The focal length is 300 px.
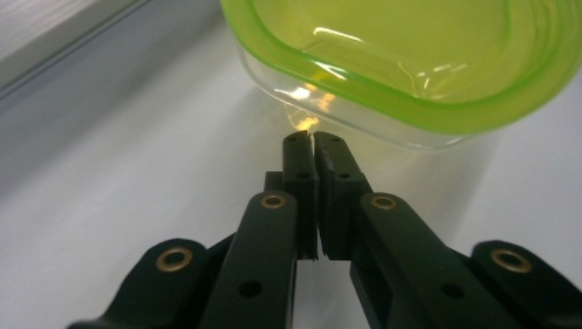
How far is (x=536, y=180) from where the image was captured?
134 mm

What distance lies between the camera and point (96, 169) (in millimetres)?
120

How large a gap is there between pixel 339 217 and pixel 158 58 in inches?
4.68

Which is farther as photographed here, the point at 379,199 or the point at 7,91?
the point at 7,91

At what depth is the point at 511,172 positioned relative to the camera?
0.134 meters

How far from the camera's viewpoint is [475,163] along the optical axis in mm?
135

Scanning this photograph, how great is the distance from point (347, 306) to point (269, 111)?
86 millimetres

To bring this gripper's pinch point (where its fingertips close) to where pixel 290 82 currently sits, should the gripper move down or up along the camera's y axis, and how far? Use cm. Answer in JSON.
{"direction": "up", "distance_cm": 3.7}

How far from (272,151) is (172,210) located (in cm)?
4.7

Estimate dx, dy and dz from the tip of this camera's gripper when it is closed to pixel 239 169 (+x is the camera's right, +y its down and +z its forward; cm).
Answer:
(-3.1, 0.0, 1.4)

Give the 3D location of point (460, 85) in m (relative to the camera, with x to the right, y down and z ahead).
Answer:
(0.082, -0.038, 0.144)

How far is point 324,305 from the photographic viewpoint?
0.352ft

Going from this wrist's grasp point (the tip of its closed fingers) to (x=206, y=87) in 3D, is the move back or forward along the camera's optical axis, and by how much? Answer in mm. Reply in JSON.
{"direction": "forward", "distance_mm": 28}

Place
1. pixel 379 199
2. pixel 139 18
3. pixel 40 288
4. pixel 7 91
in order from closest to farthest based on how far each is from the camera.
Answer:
pixel 379 199 < pixel 40 288 < pixel 7 91 < pixel 139 18

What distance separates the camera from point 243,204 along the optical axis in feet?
0.392

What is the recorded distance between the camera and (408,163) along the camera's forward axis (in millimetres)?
132

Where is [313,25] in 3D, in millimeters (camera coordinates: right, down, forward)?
(11, -71, 152)

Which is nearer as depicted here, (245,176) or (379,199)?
(379,199)

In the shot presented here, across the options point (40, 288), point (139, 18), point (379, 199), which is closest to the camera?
point (379, 199)

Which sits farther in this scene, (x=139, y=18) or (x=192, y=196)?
(x=139, y=18)

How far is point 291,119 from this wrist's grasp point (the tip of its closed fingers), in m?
0.028

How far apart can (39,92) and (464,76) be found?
0.653 ft

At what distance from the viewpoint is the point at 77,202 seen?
0.115 metres

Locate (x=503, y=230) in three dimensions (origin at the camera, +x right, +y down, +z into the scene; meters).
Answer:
(0.088, 0.028, 0.123)

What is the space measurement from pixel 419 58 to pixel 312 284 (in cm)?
12.0

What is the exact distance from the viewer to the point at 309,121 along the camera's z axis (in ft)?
0.418

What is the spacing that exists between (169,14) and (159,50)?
0.024 meters
